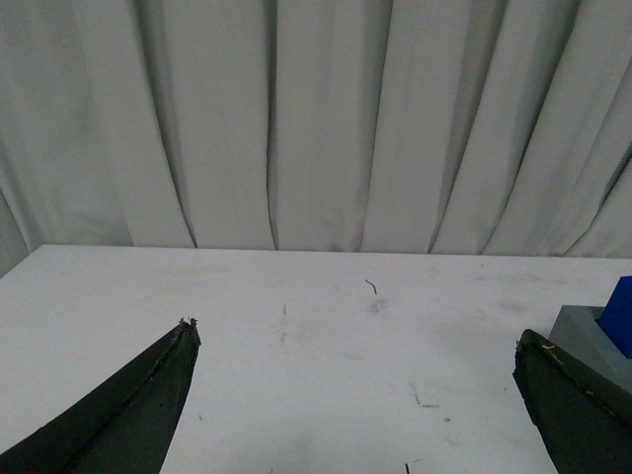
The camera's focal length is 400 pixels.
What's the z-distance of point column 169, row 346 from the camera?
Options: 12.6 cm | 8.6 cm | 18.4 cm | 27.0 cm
8.6 cm
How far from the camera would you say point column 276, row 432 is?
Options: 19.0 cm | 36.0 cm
36.0 cm
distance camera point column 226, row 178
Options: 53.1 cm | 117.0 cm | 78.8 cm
53.1 cm
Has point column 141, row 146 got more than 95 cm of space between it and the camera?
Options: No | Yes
No
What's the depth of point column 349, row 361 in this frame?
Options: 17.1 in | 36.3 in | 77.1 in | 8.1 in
17.1 in
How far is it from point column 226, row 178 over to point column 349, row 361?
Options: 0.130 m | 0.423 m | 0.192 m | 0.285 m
0.285 m
